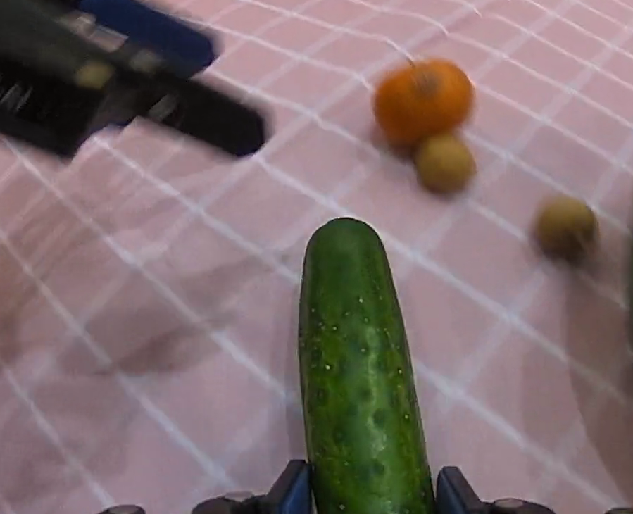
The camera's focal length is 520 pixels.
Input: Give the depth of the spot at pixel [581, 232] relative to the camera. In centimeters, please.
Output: 19.5
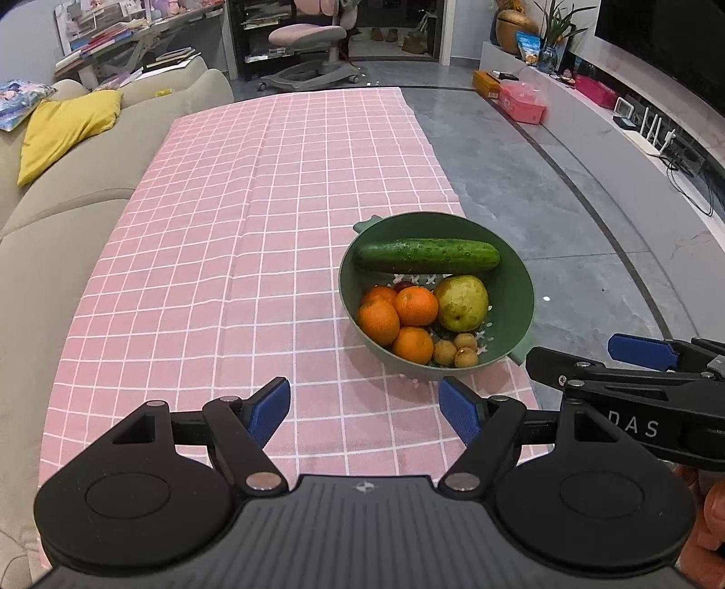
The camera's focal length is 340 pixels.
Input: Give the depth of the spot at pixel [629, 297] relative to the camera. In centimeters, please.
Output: 91.9
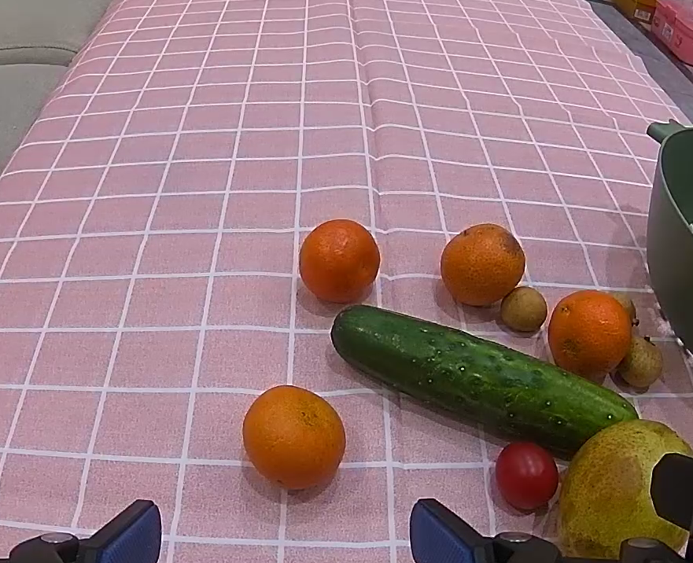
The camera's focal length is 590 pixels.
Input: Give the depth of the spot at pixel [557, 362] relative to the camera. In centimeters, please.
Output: 29.4
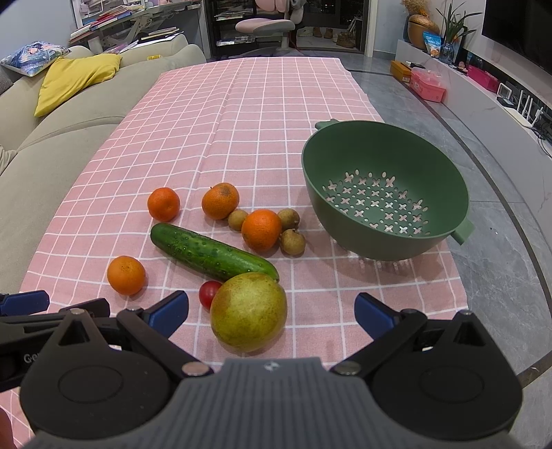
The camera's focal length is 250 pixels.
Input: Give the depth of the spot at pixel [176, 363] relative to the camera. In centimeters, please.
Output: 5.9
